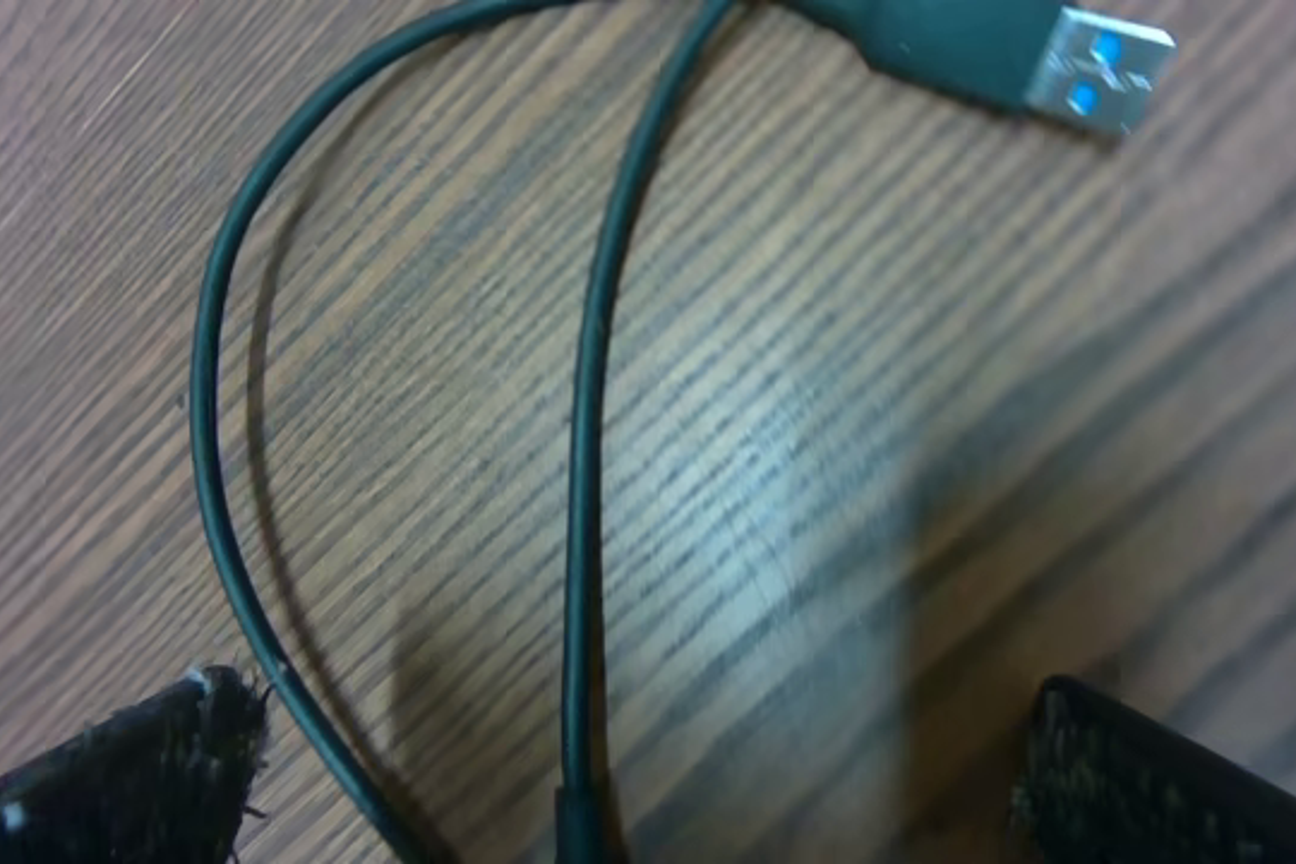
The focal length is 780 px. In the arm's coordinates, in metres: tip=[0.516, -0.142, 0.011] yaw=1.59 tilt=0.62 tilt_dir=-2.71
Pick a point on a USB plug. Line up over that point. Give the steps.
USB plug: pixel (1021, 56)
Spot straight below the gripper: (687, 687)
Error right in the picture ≈ 0.049 m
Error up in the picture ≈ 0.087 m
Picture right, in the arm's axes = (cos(yaw), sin(yaw)) = (cos(1.59), sin(1.59)) = (-0.019, 1.000)
Picture up, in the arm's axes = (-sin(yaw), cos(yaw)) = (-1.000, -0.019)
Move = error right * picture right + error up * picture up = 0.049 * (-0.019, 1.000) + 0.087 * (-1.000, -0.019) = (-0.088, 0.047) m
New position = tip + move = (0.516, -0.142) + (-0.088, 0.047) = (0.428, -0.095) m
Length of the move = sqrt((-0.088)^2 + 0.047^2) = 0.100 m
Lined up to begin with (within 0.02 m)? 0.100 >= 0.02, so no
